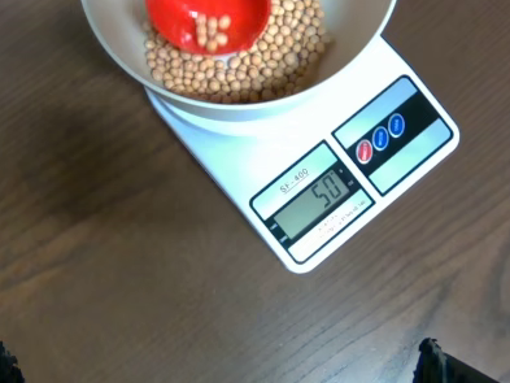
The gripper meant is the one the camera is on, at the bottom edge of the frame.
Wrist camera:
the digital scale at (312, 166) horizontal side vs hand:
right
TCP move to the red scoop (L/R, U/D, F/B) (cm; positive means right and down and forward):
[-2.2, -7.6, 20.1]
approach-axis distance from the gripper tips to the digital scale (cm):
20.3
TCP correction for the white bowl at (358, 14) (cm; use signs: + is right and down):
[8.0, -7.4]
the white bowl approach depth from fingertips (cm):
19.8
